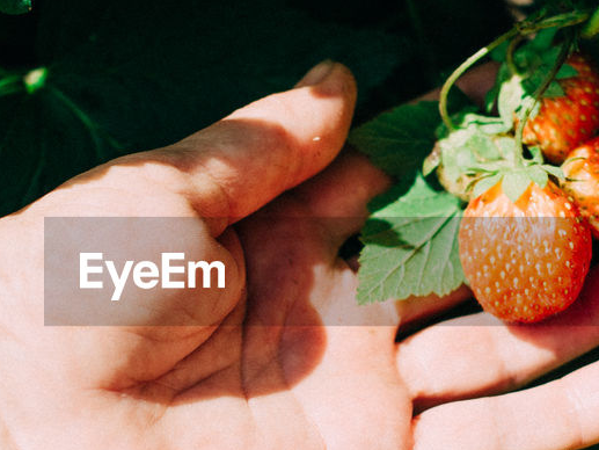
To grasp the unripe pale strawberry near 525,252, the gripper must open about three centimetres.
